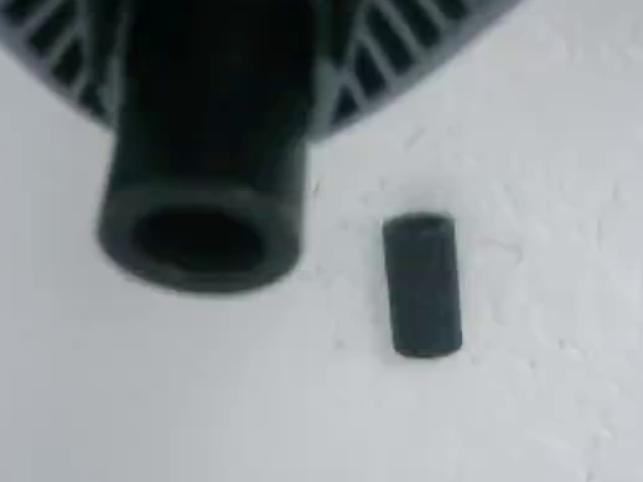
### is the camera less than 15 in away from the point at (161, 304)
Yes.

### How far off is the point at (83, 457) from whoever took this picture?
About 10.2 in.

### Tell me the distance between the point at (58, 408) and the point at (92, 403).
About 0.6 in.

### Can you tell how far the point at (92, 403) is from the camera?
About 10.5 in.

